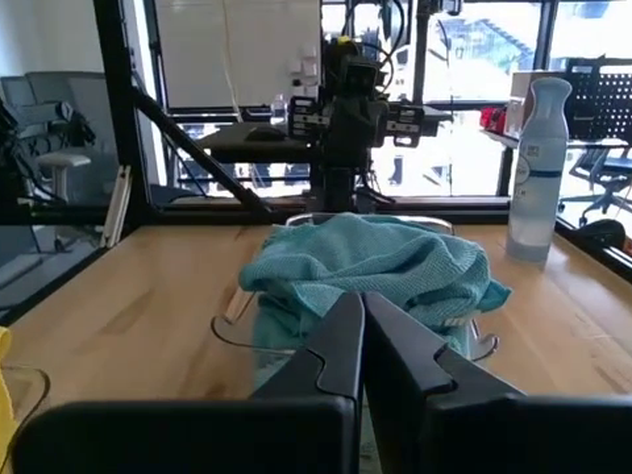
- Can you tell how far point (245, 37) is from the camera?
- 347.5 cm.
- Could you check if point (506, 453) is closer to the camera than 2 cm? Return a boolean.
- False
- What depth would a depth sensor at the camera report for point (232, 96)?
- 367.2 cm.
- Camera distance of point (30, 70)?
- 285.6 cm.
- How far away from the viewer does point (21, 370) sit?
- 38.8 cm.
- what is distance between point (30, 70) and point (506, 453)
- 359.0 cm.
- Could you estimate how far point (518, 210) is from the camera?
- 58.9 cm.
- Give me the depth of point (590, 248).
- 63.6 cm.
